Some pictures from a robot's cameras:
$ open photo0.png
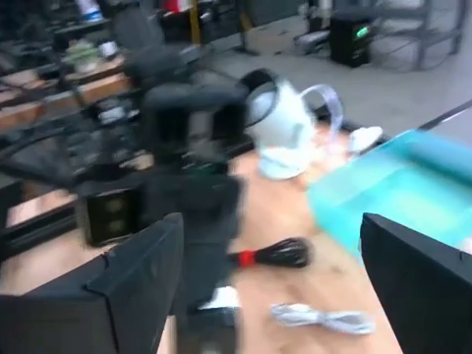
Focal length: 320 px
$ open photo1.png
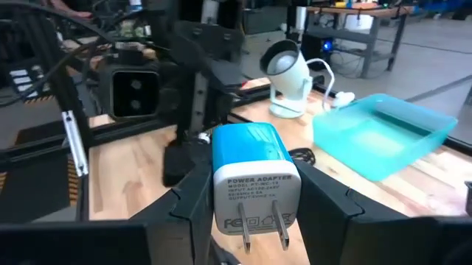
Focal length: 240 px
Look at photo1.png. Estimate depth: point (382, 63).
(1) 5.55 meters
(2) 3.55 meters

(2)

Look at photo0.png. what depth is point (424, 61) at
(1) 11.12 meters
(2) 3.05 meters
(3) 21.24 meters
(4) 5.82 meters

(2)

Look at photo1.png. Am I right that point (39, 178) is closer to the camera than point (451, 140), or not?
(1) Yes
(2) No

(2)

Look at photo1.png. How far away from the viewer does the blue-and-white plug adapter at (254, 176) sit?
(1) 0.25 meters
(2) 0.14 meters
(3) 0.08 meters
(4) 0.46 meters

(3)

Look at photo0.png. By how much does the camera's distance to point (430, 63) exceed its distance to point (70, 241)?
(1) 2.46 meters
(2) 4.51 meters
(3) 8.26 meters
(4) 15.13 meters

(1)

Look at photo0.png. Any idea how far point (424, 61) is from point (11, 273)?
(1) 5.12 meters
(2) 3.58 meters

(2)

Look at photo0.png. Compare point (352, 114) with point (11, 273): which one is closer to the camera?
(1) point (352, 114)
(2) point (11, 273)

(2)

